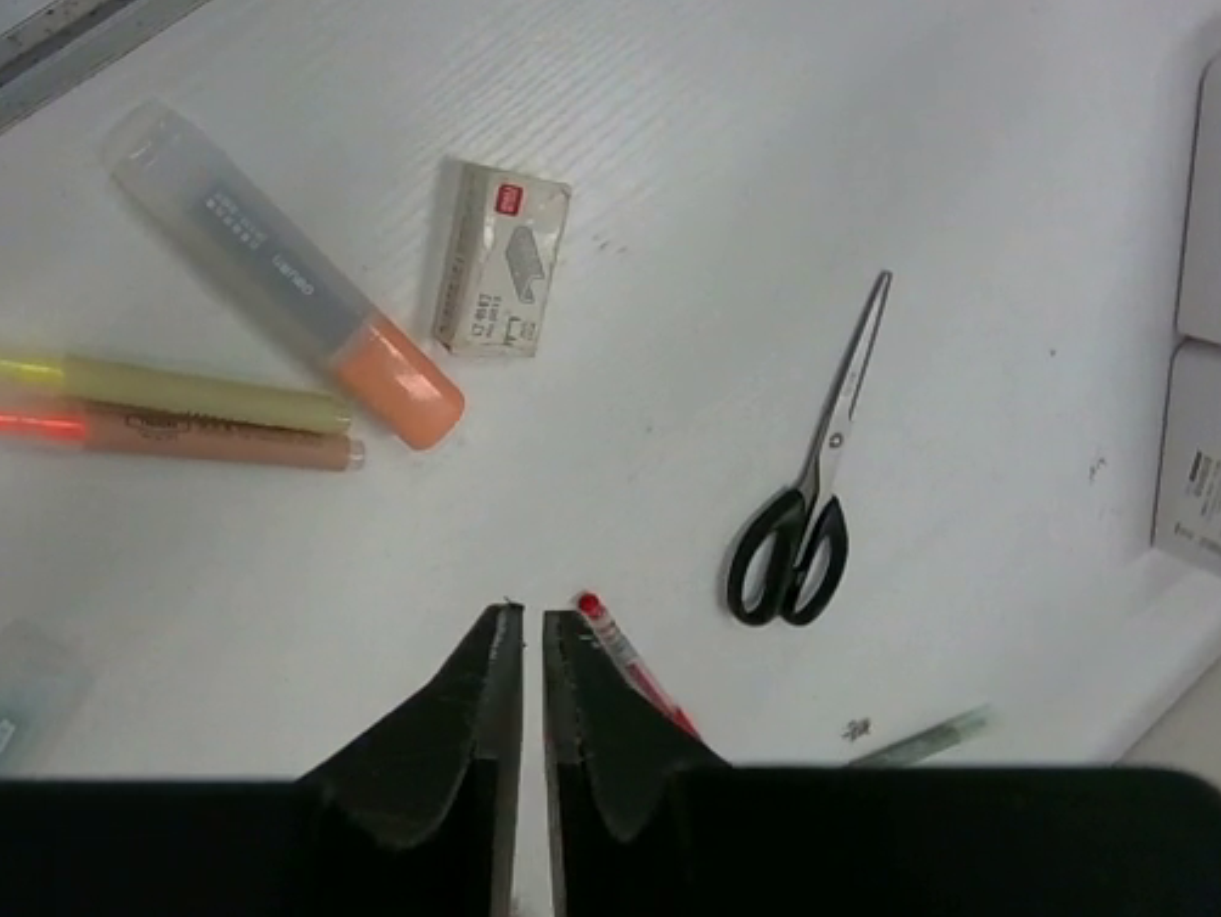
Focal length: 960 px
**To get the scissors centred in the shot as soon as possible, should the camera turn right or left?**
right

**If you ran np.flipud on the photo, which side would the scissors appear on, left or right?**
right

